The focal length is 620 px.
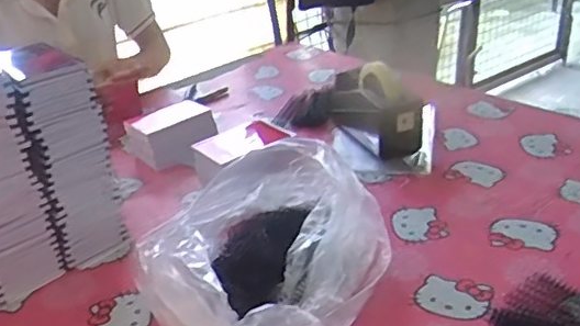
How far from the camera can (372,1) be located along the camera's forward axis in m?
2.28

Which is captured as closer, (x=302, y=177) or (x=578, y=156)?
(x=302, y=177)

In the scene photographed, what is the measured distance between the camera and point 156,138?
1.02 m

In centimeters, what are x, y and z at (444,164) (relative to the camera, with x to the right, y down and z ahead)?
(24.0, 0.2, 97.7)

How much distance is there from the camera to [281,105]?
1248 millimetres

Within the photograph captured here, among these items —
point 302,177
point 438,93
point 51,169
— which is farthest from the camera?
point 438,93

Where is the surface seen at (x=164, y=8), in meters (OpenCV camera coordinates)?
(-0.439, -0.539, 2.156)

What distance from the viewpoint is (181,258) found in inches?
25.98

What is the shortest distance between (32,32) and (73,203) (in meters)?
0.67

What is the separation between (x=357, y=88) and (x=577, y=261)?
46.6 centimetres

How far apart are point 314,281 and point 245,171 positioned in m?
0.18

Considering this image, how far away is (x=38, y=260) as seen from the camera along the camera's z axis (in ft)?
2.48

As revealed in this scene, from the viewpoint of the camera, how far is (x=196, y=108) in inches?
43.45

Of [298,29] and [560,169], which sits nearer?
[560,169]

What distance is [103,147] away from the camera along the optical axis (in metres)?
0.77

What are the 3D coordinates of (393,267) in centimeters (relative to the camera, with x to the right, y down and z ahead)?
(13.0, 13.1, 77.6)

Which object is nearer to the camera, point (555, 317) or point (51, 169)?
point (555, 317)

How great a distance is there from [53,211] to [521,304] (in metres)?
0.56

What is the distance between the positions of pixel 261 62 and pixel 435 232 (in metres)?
0.80

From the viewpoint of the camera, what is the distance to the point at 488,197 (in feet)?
2.96

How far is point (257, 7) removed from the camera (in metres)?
2.29

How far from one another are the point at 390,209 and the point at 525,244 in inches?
7.27

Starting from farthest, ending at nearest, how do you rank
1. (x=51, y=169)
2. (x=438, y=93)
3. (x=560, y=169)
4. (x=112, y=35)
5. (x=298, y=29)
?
1. (x=298, y=29)
2. (x=112, y=35)
3. (x=438, y=93)
4. (x=560, y=169)
5. (x=51, y=169)
